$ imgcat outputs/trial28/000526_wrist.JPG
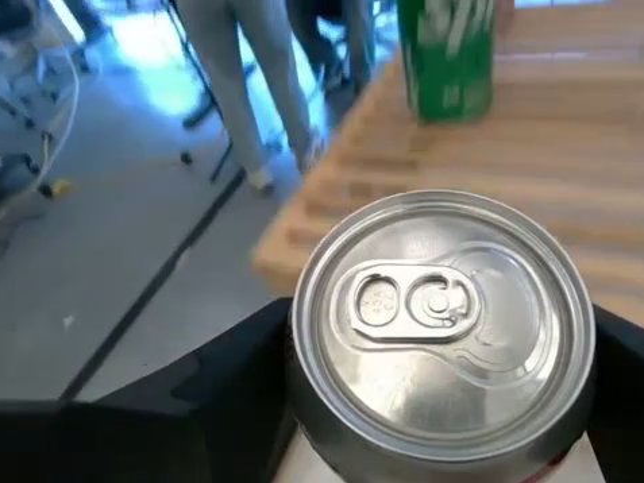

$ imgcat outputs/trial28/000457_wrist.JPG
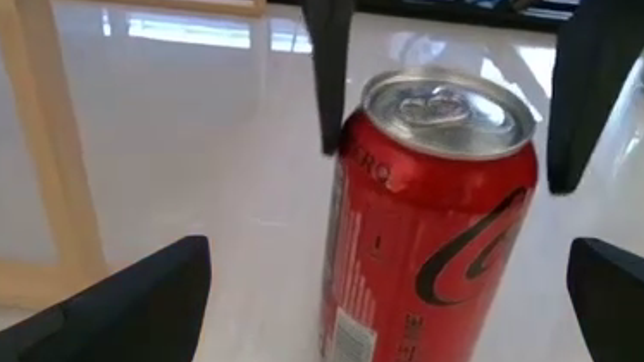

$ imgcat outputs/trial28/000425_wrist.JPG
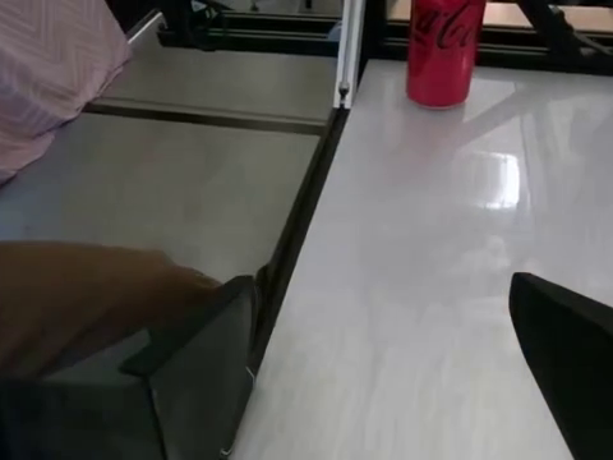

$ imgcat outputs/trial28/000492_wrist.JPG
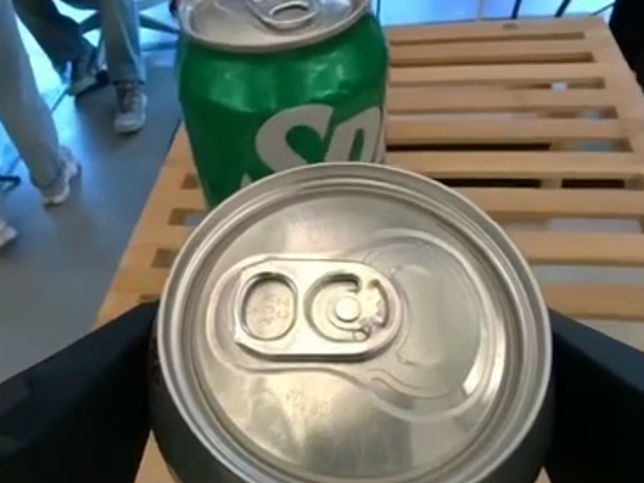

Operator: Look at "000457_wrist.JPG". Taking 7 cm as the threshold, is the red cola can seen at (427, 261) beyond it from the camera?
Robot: yes
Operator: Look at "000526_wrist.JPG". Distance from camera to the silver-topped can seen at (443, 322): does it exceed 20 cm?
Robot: no
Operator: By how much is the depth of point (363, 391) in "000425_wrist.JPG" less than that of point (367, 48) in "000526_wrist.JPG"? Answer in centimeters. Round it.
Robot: 210
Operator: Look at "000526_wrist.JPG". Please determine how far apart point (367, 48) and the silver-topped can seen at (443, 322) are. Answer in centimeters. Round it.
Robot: 251
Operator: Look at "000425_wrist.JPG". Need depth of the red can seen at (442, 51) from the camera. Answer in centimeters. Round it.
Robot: 37
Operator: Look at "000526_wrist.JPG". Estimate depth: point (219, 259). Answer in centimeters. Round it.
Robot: 182
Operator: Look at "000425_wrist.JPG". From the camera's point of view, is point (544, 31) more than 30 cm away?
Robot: yes
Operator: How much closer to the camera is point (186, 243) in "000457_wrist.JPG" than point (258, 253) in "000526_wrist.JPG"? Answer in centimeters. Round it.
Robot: 18
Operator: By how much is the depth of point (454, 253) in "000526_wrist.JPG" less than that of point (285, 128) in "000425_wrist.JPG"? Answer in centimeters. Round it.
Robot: 161
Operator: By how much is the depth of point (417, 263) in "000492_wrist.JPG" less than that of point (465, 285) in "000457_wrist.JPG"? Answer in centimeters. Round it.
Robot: 9
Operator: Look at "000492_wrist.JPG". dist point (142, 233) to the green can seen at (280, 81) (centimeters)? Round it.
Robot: 15
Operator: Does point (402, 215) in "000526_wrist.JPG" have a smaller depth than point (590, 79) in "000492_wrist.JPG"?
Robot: yes
